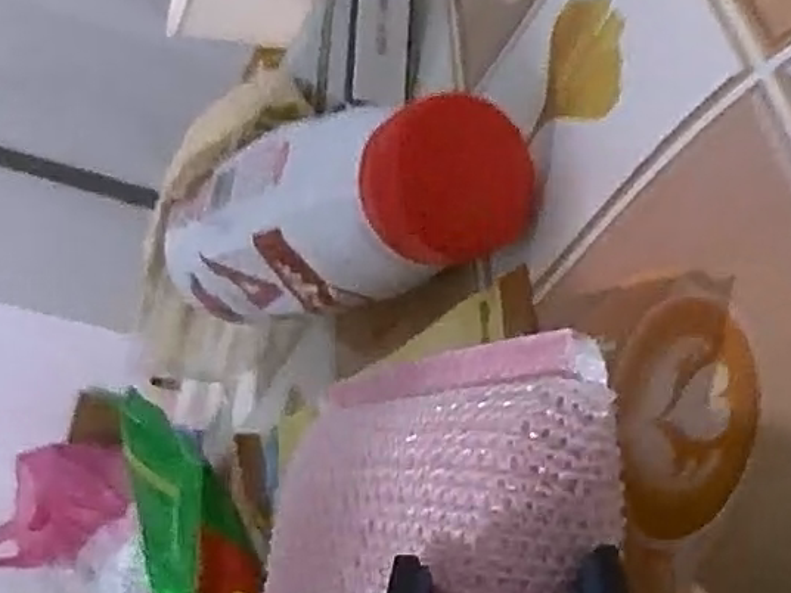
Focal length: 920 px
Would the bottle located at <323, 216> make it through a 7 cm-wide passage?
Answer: Yes.
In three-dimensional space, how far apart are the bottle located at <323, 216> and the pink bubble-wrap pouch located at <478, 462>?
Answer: I get 11.1 cm.
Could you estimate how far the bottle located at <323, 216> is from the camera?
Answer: Its depth is about 21.8 cm.
